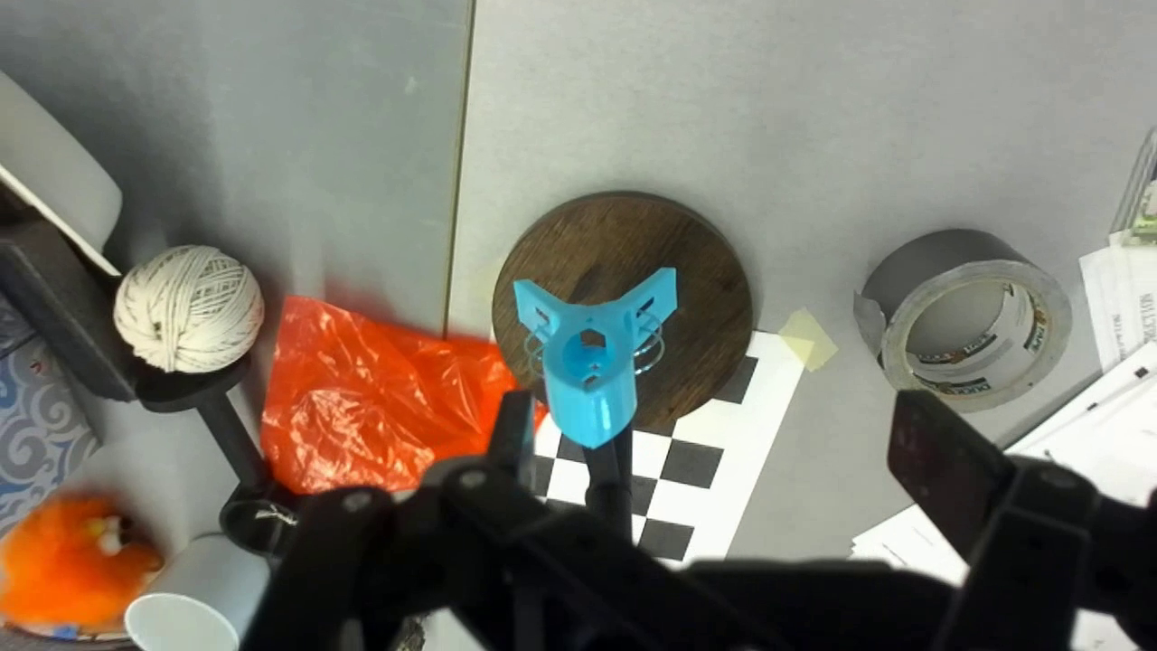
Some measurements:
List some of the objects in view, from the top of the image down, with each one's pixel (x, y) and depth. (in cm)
- round wooden board: [593, 250], 40.7 cm
- white paper sheet: [1120, 281], 40.1 cm
- white string ball: [188, 309], 38.6 cm
- gray duct tape roll: [1027, 314], 38.6 cm
- yellow sticky note: [802, 332], 43.3 cm
- blue plastic part: [588, 371], 24.0 cm
- red plastic bag: [352, 399], 45.7 cm
- white paper sheet: [1107, 434], 44.8 cm
- black white checkerboard sheet: [694, 478], 49.7 cm
- orange fluffy toy: [75, 561], 51.8 cm
- white mug: [207, 597], 50.3 cm

